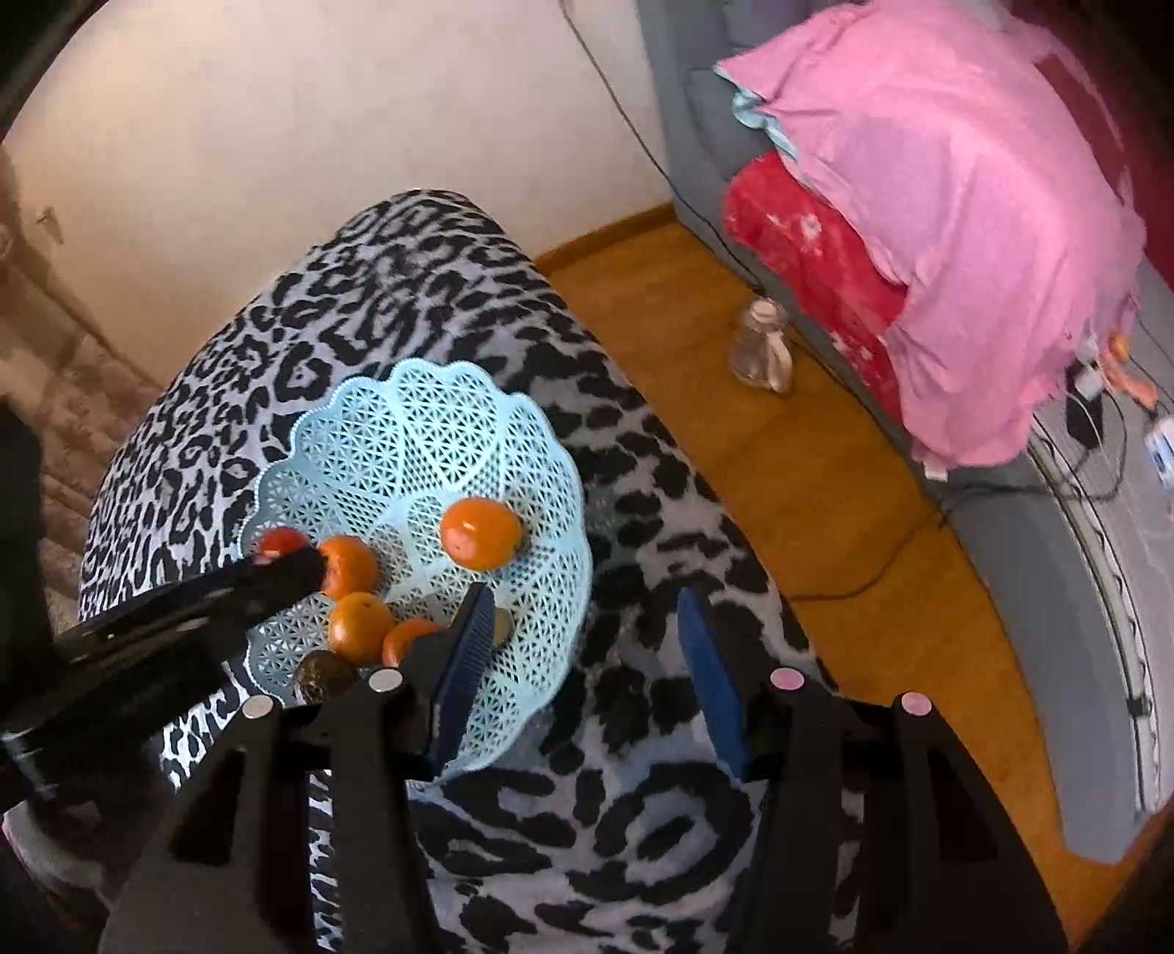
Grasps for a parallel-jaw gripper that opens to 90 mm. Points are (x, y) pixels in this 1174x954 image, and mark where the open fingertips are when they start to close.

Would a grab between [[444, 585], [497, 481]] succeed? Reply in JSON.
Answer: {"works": true}

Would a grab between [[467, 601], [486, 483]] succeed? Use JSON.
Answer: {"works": true}

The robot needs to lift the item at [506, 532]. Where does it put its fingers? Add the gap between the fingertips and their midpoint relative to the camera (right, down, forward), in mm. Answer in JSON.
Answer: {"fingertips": [[461, 588], [519, 493]], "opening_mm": 59, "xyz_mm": [-48, 31, 234]}

